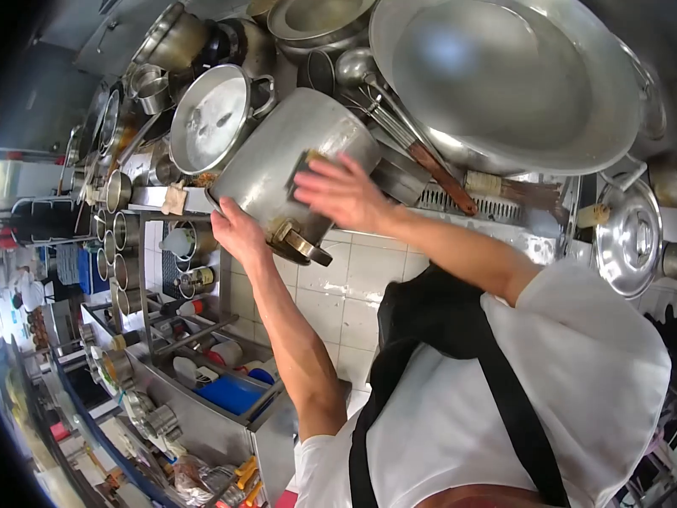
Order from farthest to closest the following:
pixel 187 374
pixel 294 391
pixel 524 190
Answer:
1. pixel 187 374
2. pixel 524 190
3. pixel 294 391

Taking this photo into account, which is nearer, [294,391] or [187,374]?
[294,391]

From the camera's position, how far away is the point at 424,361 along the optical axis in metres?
0.297

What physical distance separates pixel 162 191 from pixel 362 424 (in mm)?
979

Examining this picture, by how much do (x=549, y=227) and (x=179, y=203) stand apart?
1087 millimetres

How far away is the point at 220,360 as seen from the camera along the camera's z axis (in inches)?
52.93

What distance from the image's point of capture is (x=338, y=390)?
0.375 meters

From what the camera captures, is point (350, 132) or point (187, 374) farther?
point (187, 374)

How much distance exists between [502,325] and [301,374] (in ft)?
0.893

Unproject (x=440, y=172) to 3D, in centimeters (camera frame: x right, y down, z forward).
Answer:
(22.1, -18.0, 52.7)

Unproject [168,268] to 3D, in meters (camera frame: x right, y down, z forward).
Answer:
(-1.552, 0.133, 2.007)

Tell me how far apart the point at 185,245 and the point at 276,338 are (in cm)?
120.7

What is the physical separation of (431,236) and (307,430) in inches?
13.22

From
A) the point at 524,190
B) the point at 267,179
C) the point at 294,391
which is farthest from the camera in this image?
the point at 524,190

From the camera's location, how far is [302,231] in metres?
0.428

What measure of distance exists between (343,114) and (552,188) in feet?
1.840

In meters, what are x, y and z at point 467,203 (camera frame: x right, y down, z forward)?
(0.288, -0.115, 0.531)

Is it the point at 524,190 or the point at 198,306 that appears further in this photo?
the point at 198,306

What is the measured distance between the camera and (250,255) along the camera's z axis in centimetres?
35.2

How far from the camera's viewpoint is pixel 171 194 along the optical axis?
2.584 ft

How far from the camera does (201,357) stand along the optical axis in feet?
4.137

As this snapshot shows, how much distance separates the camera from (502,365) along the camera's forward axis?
17.0 cm

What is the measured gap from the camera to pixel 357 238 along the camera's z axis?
4.628ft
